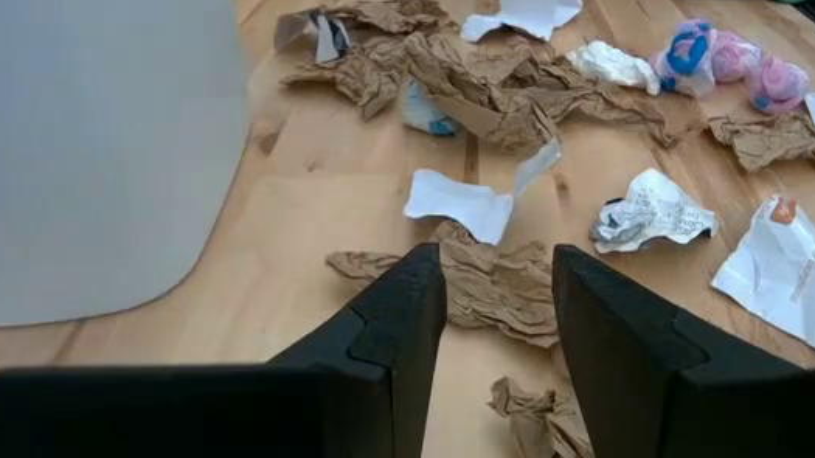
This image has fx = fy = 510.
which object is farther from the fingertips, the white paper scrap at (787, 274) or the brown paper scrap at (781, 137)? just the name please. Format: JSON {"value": "brown paper scrap"}
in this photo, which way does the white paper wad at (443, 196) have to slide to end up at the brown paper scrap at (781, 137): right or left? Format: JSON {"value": "right"}
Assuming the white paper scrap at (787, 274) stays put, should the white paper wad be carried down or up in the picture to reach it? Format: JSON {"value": "down"}
